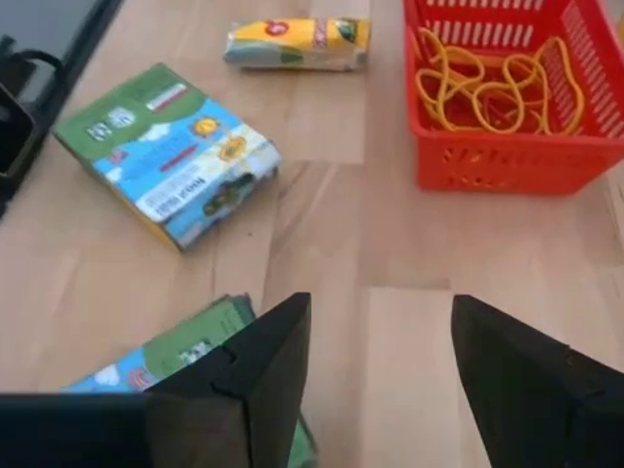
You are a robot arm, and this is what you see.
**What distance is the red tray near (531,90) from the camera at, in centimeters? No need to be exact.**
27 centimeters

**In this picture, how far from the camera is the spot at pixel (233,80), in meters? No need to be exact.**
0.29 meters

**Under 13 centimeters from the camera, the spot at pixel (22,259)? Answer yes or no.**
No

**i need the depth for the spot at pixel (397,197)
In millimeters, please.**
237 millimeters

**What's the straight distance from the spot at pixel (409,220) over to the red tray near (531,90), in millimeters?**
131 millimeters

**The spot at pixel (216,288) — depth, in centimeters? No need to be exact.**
22 centimeters

